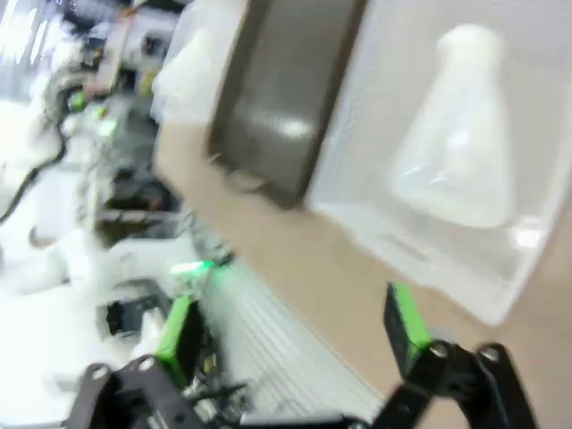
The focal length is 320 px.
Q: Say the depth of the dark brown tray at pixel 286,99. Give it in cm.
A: around 47.5 cm
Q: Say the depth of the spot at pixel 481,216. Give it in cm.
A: around 22.3 cm
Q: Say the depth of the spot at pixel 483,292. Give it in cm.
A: around 22.9 cm
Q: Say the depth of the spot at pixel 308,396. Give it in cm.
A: around 66.0 cm
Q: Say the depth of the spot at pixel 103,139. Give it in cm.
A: around 209.8 cm
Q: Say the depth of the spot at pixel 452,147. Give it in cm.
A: around 22.9 cm
